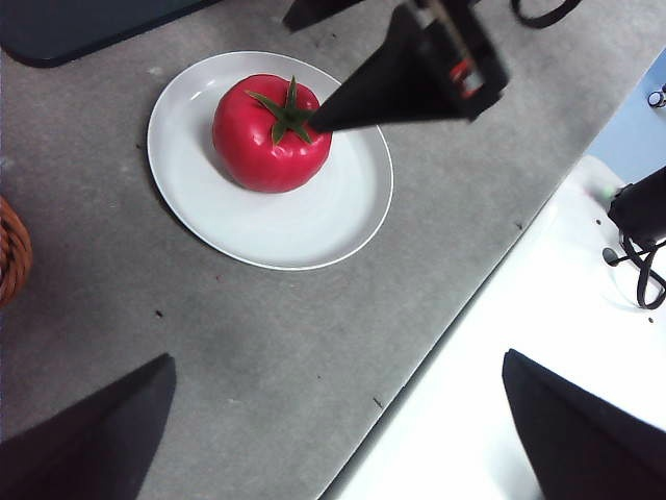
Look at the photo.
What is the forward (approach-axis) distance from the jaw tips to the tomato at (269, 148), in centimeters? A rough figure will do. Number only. 21
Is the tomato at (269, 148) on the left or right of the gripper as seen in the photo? left
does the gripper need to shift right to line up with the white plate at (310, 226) nope
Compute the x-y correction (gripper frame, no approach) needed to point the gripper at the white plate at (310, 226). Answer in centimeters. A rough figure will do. left: 2 and down: 4
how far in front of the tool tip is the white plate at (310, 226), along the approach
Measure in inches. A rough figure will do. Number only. 9
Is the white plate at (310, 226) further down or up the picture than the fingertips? up
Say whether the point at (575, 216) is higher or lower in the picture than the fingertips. higher
